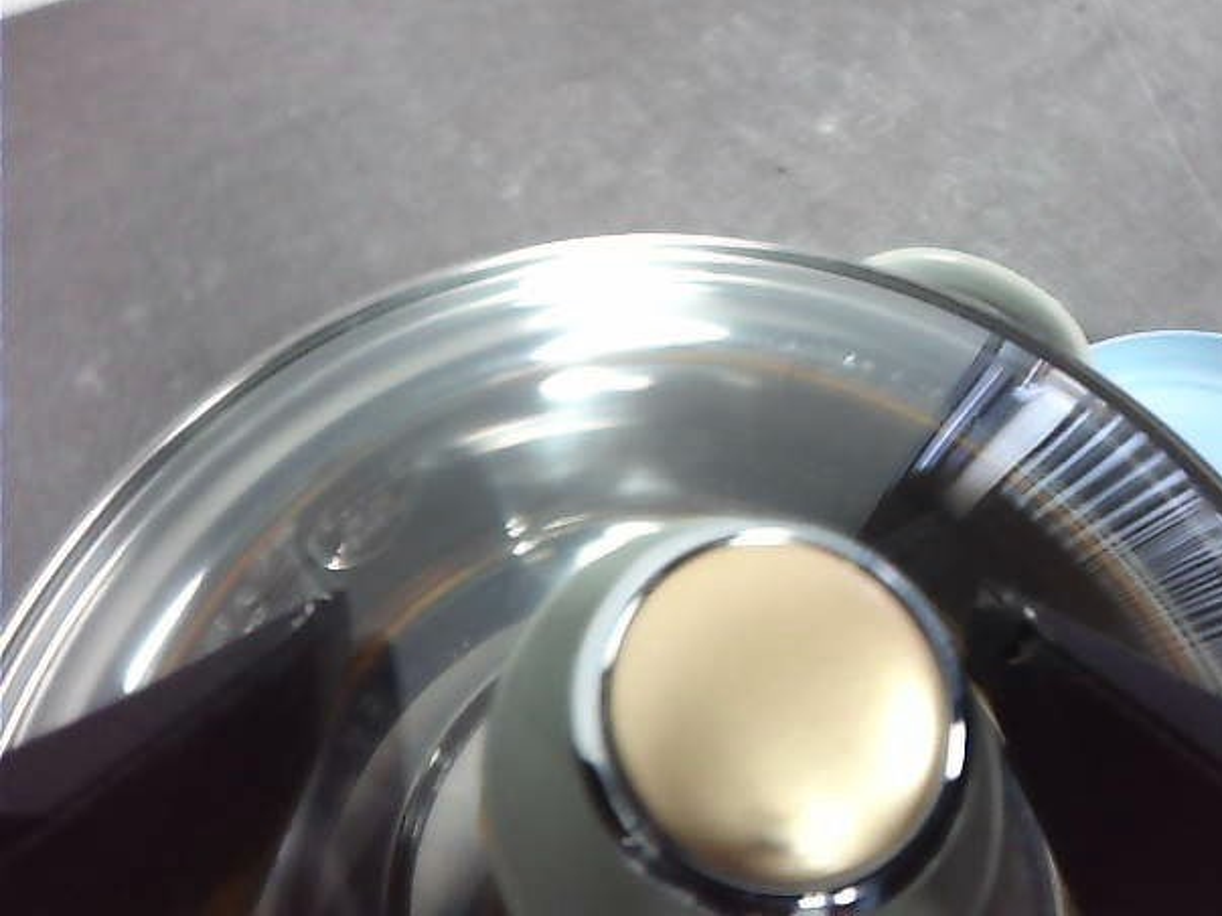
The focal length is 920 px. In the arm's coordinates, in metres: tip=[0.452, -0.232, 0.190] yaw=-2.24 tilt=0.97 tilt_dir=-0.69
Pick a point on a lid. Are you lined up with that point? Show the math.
Lid: pixel (479, 430)
Where the gripper would land if it went straight down: (662, 616)
Gap right in the image ~ -0.038 m
Gap up in the image ~ 0.059 m
Image right, in the arm's axes = (cos(yaw), sin(yaw)) = (cos(-2.24), sin(-2.24)) = (-0.620, -0.784)
Image up, in the arm's axes = (-sin(yaw), cos(yaw)) = (0.784, -0.620)
Move = gap right * image right + gap up * image up = -0.038 * (-0.620, -0.784) + 0.059 * (0.784, -0.620) = (0.070, -0.007) m
Goal = tip + move = (0.452, -0.232) + (0.070, -0.007) = (0.522, -0.239) m
Length of the move = sqrt(0.070**2 + (-0.007)**2) = 0.070 m
Lined up (within 0.02 m)? 0.070 >= 0.02, so no
